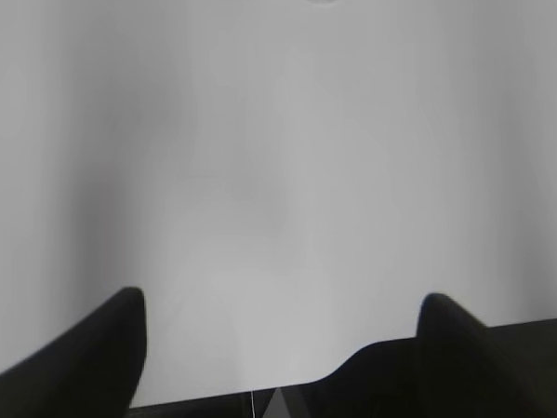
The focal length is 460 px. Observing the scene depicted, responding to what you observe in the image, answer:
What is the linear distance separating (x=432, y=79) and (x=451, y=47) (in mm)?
35

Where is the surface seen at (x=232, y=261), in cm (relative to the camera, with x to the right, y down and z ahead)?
(-3.7, 4.2, 37.4)

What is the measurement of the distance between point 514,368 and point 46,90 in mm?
389

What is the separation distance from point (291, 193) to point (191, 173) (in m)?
0.09

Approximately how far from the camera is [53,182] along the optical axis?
36.7 cm

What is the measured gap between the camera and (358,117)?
0.39 metres

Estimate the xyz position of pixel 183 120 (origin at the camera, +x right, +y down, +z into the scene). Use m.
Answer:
(-0.079, -0.074, 0.381)

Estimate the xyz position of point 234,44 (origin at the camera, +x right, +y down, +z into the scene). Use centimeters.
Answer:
(-3.8, -14.2, 39.0)

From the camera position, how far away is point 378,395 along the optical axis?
1.232ft

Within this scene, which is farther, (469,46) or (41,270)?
(469,46)

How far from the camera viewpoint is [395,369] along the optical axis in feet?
1.24

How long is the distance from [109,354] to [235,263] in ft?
0.91

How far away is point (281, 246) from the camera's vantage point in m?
0.38

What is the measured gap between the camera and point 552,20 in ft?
1.37

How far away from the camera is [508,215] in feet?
1.30

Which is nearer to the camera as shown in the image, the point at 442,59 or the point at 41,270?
the point at 41,270

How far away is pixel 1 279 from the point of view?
14.07 inches

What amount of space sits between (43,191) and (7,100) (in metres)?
0.08

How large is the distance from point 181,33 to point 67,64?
3.82 inches

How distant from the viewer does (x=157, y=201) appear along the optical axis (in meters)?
0.37
